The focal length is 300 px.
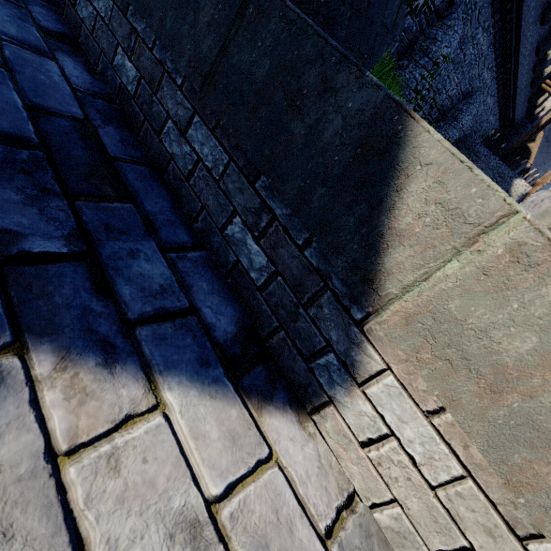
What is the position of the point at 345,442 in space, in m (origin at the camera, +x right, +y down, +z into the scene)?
(0.28, 0.66, 1.21)

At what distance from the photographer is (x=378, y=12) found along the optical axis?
1952mm

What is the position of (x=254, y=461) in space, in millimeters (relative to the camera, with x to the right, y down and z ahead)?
(-69, 619, 1019)

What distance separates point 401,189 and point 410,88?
17.5m

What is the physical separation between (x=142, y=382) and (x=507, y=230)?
1.18 metres

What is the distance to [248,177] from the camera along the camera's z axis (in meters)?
1.36

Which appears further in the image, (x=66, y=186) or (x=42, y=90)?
(x=42, y=90)

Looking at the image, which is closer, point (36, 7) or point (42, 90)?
point (42, 90)

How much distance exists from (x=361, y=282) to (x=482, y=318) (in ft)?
1.23

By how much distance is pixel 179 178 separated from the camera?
5.47 feet

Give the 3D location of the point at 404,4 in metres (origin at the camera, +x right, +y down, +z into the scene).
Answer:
(0.90, -1.88, 2.01)

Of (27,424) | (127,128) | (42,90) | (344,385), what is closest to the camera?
(27,424)

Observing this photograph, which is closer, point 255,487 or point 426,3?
point 255,487

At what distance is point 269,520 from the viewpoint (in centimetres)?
95

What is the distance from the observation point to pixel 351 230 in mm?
1077

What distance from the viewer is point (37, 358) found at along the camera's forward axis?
862mm

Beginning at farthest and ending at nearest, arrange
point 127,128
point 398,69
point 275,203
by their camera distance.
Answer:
1. point 398,69
2. point 127,128
3. point 275,203

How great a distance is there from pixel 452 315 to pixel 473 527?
2.22 feet

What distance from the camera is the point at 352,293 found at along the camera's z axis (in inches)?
43.8

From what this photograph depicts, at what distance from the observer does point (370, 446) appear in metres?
1.14

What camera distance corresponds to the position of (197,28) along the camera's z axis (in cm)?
144

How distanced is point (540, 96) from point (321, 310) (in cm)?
4007

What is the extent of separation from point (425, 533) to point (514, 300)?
0.87m
